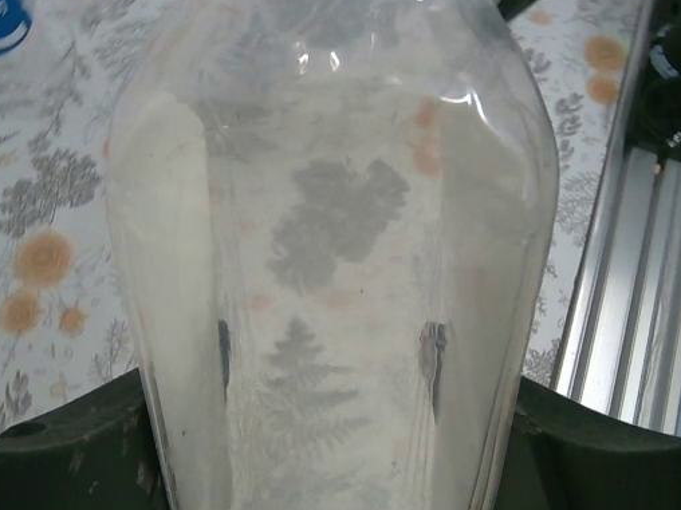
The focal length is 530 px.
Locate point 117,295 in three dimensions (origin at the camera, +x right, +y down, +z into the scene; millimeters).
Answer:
(-162, 29, 375)

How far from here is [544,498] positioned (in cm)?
6.1

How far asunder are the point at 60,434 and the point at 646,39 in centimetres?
57.3

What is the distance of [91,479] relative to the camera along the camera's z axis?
62 mm

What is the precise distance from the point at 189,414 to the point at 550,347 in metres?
0.342

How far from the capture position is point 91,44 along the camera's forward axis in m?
0.445

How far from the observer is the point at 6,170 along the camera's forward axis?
400mm

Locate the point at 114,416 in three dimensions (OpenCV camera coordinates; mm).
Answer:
(-35, 25, 80)

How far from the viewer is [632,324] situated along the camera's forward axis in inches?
15.80

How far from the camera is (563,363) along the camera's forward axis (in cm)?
38.6

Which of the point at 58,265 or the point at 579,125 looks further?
the point at 579,125

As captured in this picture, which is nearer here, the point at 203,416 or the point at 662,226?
the point at 203,416

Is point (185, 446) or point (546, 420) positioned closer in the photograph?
point (546, 420)

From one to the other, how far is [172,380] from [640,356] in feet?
1.289

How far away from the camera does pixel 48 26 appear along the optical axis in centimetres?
44.9

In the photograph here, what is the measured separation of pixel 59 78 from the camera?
0.432m

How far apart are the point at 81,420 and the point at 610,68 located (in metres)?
0.530
